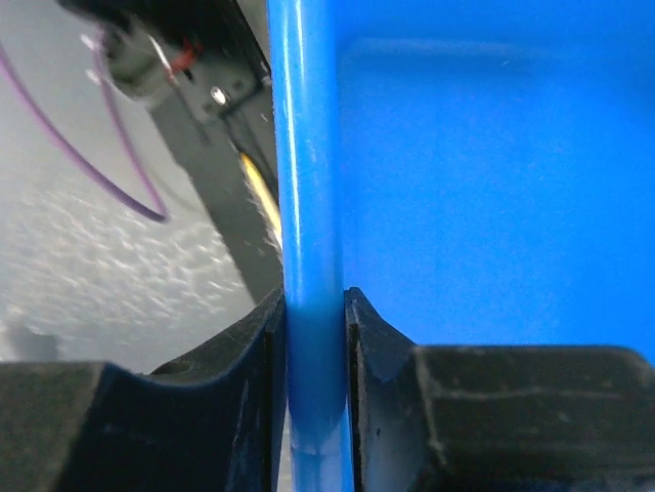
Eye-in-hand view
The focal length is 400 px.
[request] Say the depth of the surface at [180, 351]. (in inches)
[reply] The surface at [180, 351] sits about 16.4in away.
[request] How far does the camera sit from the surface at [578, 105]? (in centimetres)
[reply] Depth: 22.7cm.
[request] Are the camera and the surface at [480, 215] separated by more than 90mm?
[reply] Yes.
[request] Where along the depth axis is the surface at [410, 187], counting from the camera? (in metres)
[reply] It's about 0.211m away.
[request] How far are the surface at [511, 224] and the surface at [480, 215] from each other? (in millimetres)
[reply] My estimate is 20mm.
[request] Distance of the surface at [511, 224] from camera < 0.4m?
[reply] Yes.
